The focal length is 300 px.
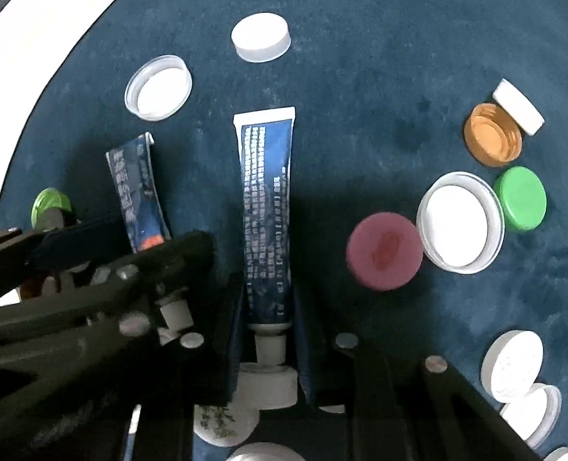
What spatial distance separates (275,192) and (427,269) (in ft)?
0.234

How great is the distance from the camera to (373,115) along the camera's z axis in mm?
124

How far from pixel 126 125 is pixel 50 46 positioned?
19.1 centimetres

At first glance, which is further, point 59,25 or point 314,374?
point 59,25

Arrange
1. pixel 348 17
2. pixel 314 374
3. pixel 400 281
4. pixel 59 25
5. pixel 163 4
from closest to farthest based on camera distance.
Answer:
pixel 314 374
pixel 400 281
pixel 348 17
pixel 163 4
pixel 59 25

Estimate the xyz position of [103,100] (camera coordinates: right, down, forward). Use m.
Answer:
(-0.117, -0.084, 0.151)

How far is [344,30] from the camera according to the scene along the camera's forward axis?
0.432 ft

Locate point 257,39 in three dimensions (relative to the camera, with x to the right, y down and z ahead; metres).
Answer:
(-0.012, -0.100, 0.130)

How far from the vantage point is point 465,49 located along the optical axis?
0.120m

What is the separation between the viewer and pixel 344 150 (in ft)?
0.405

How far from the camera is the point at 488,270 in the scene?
107 mm

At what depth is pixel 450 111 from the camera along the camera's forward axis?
4.64 inches

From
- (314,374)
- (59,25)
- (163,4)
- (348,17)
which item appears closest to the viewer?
(314,374)

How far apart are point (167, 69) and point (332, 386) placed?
0.171 meters

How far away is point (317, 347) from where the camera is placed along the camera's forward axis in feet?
0.263

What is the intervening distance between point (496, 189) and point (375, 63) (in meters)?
0.085

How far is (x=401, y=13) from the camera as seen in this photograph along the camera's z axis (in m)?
0.128

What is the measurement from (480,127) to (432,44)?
0.186 ft

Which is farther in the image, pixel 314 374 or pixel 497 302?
pixel 497 302

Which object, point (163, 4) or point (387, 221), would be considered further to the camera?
point (163, 4)

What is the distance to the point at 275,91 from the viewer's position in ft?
0.434

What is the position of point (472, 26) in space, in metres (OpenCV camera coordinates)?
(0.121, -0.123, 0.120)

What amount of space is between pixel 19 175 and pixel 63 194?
0.082m
